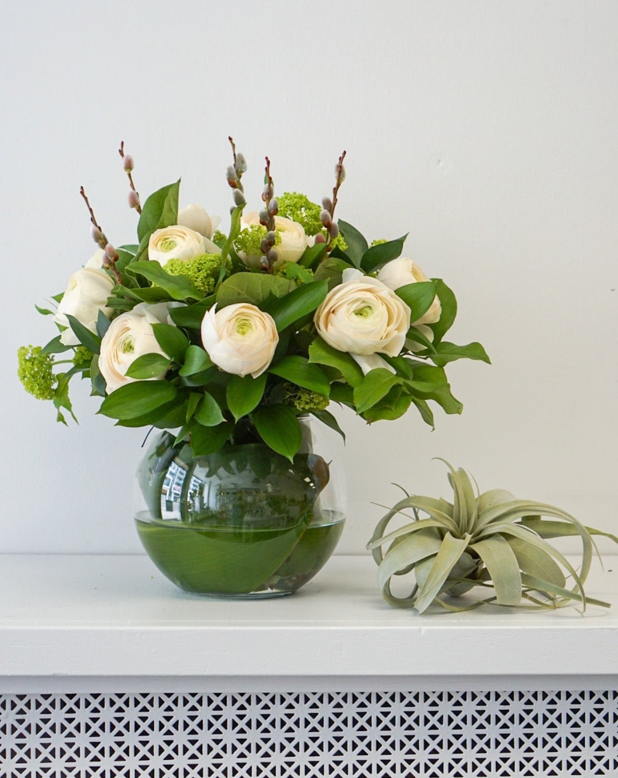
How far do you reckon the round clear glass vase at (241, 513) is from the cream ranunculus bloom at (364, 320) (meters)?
0.165 m
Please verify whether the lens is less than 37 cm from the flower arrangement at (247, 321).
no
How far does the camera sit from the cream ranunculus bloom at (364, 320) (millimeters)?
751 mm
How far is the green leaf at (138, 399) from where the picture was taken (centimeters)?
75.1 cm
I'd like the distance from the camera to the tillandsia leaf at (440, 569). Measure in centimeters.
76.5 cm
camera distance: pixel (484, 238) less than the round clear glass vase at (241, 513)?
no
